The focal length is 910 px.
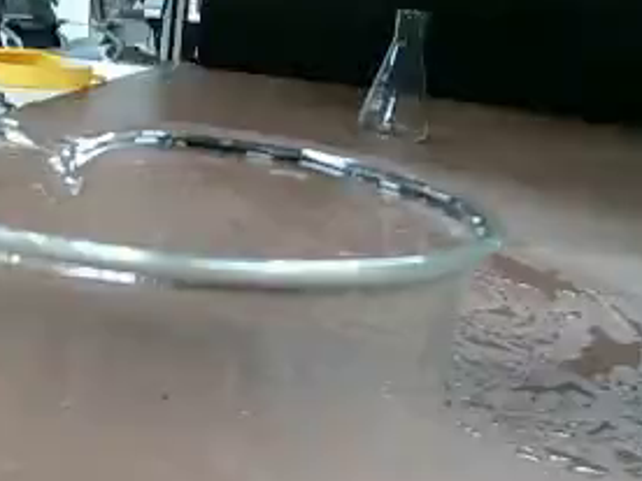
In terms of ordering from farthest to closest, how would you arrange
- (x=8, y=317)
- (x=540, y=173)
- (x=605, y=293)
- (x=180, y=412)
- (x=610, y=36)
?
(x=610, y=36) → (x=540, y=173) → (x=605, y=293) → (x=180, y=412) → (x=8, y=317)

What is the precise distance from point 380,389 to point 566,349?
0.854 feet

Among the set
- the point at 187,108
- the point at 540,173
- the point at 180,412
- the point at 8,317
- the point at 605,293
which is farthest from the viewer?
the point at 187,108

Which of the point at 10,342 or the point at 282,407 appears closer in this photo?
the point at 10,342

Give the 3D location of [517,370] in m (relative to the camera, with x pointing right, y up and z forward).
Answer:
(0.086, -0.059, 0.417)

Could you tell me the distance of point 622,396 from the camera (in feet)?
1.330

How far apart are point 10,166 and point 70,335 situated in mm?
51

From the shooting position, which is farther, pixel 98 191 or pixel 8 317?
pixel 98 191

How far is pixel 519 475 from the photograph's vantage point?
0.318m

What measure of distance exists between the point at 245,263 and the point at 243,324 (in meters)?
0.013

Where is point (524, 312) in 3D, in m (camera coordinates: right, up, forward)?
(0.106, -0.039, 0.501)

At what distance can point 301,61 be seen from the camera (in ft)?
5.588

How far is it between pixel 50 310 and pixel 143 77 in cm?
129.9

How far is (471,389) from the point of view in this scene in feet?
1.269

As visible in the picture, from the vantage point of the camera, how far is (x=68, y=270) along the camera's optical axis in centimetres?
13.9

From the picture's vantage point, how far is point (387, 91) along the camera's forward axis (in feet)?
3.632

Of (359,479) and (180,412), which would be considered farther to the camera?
(359,479)

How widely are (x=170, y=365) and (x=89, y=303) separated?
0.022 metres

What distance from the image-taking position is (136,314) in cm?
14.7

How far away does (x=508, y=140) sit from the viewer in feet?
3.963

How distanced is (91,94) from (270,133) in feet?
0.908

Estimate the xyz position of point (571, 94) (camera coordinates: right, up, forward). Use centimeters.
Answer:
(42.9, 25.2, 169.6)

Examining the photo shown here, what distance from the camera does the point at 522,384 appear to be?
399mm
